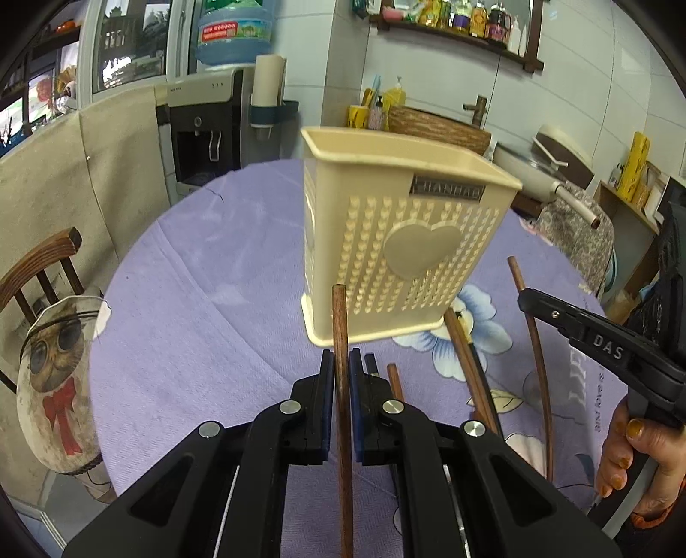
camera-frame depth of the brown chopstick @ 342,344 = 116 millimetres
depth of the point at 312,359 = 205 millimetres
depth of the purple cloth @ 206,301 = 232 millimetres
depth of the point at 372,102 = 940 millimetres
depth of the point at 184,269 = 257 millimetres
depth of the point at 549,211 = 642 millimetres
